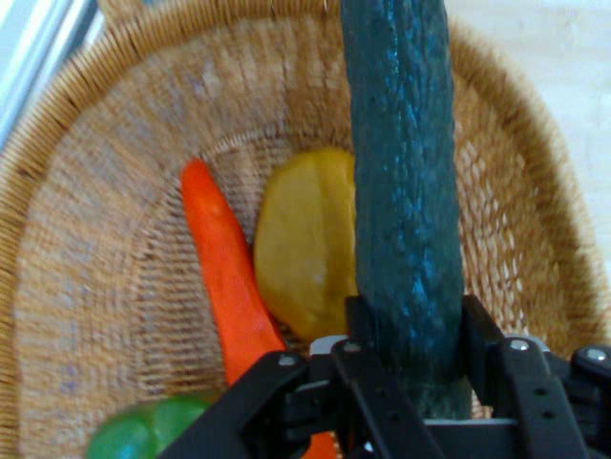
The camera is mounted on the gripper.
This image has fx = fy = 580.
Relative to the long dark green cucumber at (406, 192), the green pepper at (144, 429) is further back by 6.0 cm.
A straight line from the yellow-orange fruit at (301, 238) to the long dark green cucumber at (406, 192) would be 10.5 cm long.
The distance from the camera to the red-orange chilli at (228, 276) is 28.4 cm.
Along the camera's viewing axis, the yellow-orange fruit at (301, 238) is 26.2 cm out.
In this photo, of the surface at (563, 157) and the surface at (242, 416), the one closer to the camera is the surface at (242, 416).
